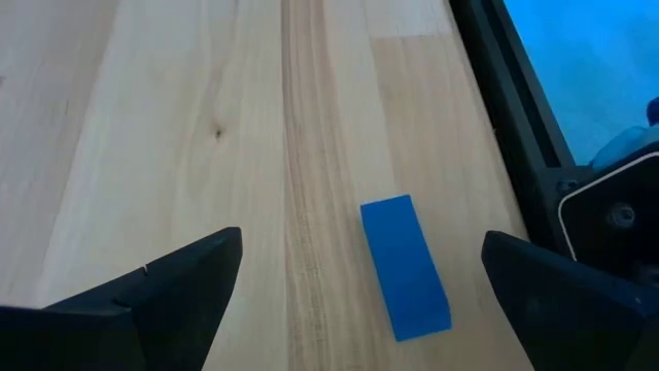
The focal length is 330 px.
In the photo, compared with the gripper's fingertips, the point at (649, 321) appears lower.
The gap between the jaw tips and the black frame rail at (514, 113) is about 10.0 cm.
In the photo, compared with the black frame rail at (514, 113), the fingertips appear lower.
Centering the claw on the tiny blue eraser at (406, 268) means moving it 1.7 cm to the right and 1.4 cm down.
